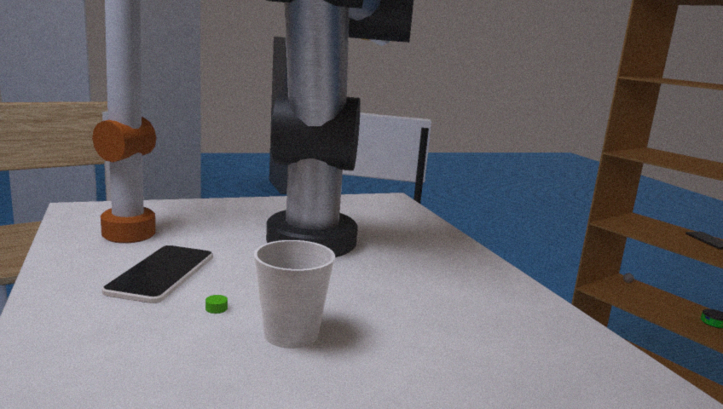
Depth ordering question: the cup seen at (292, 290) in front of the spot at pixel (520, 276) relative to the camera?
Answer: Yes
Please report the distance between the lens and the phone seen at (158, 274).
Answer: 27.6 inches
how far away is the spot at pixel (199, 250) from the camera in this shot
Answer: 30.8 inches
Along the viewing direction, how far away is the cap seen at (216, 303)?
Answer: 24.9 inches
How far does the camera sit from the spot at pixel (369, 345)?
Answer: 23.5 inches
Tell me: the spot at pixel (506, 304) or the spot at pixel (287, 245), which is nearer the camera?
Answer: The spot at pixel (287, 245)
